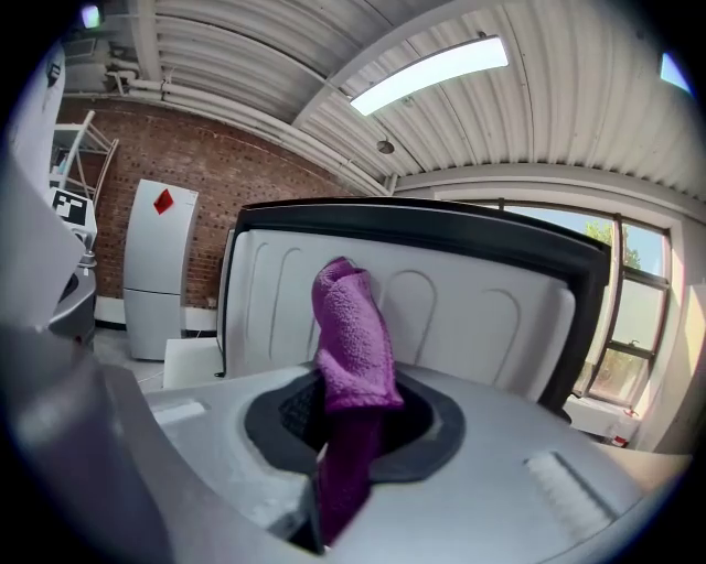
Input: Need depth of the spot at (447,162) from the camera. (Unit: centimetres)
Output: 169.1 cm
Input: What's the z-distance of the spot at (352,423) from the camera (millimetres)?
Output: 75 mm
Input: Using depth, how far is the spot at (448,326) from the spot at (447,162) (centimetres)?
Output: 244.3 cm
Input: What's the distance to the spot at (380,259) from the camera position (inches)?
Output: 4.8 in
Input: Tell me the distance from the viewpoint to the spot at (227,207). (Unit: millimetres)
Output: 1406 mm
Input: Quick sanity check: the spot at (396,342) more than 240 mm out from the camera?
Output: No
